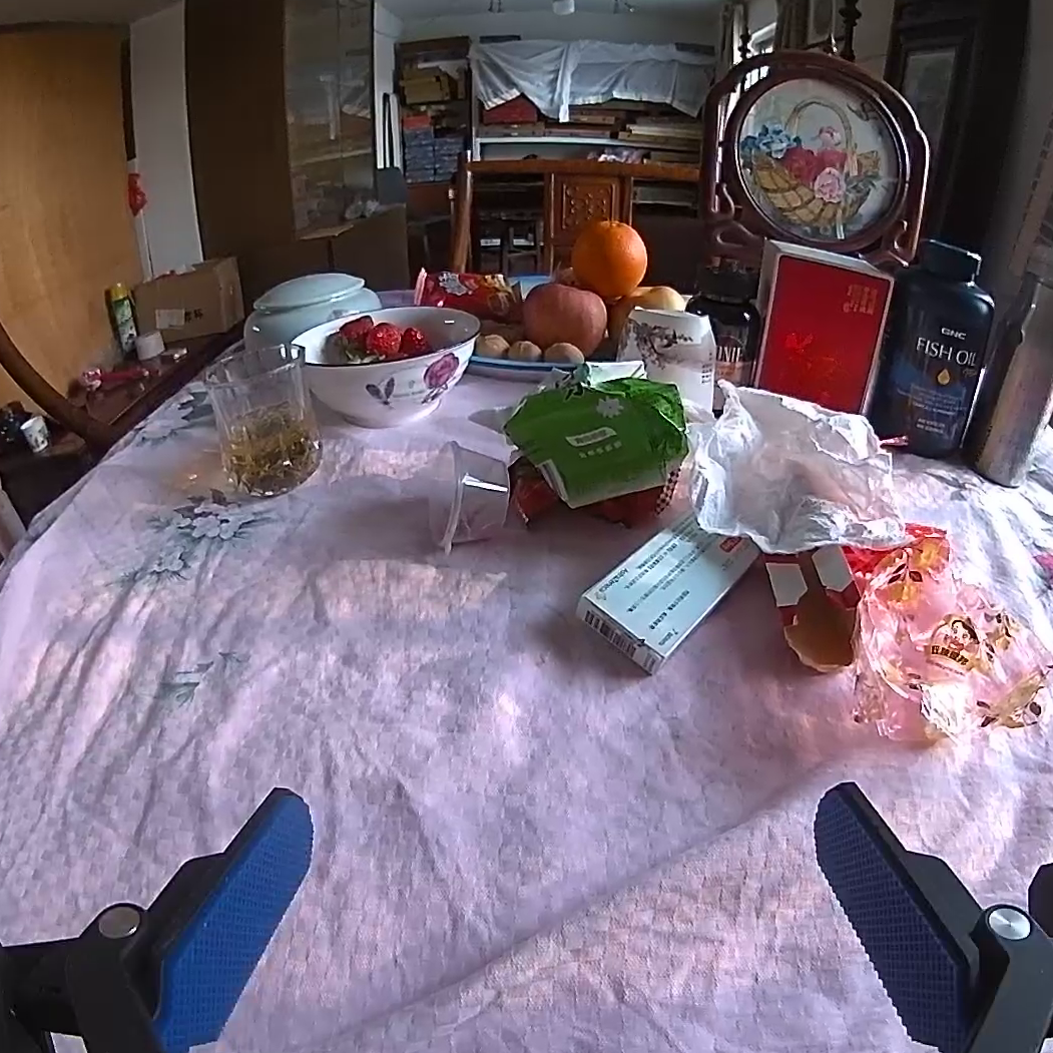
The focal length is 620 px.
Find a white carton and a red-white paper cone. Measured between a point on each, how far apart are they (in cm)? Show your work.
White carton: pixel (668, 583), depth ≈ 28.3 cm
Red-white paper cone: pixel (814, 603), depth ≈ 27.6 cm
Difference across the image ≈ 7.0 cm
Depth difference = 28.3 − 27.6 = 0.7 cm
Straight-line distance = √(difference across the image² + depth difference²) = √(7.0² + 0.7²) = 7.0 cm
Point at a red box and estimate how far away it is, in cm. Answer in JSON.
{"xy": [829, 328], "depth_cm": 40.9}
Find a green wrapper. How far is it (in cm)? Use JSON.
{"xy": [598, 433], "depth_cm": 29.5}
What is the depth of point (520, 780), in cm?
22.6
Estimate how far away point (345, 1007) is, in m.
0.159
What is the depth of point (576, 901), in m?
0.192
